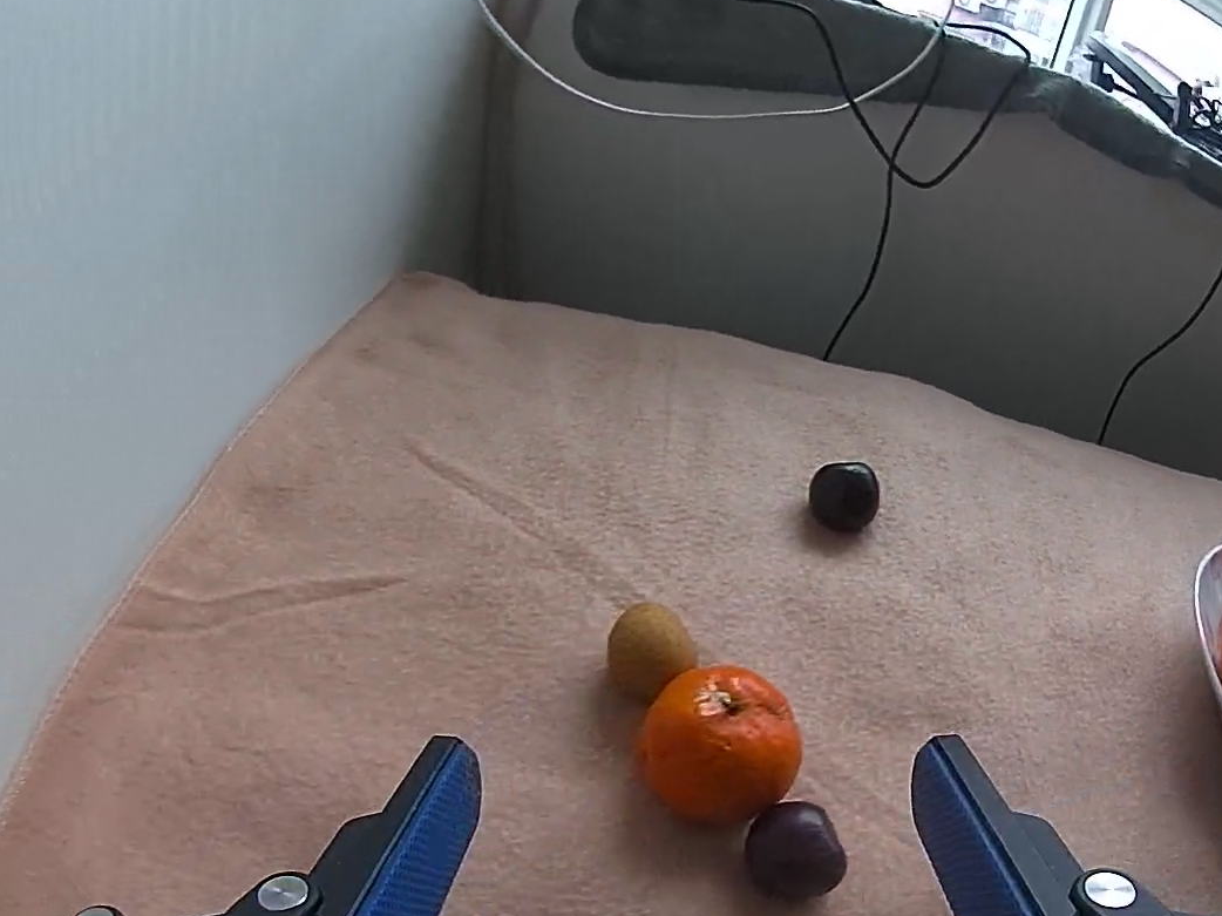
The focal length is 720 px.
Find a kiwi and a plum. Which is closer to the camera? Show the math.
Kiwi: at (650, 649), depth ≈ 19.2 cm
Plum: at (796, 847), depth ≈ 15.9 cm
Depths: 15.9 < 19.2
Closer: plum
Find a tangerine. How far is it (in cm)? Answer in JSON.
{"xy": [718, 741], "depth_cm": 16.3}
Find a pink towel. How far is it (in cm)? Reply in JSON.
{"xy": [477, 504], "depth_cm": 24.1}
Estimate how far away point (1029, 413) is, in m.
0.512
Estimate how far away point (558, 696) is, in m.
0.197
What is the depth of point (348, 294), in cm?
29.6
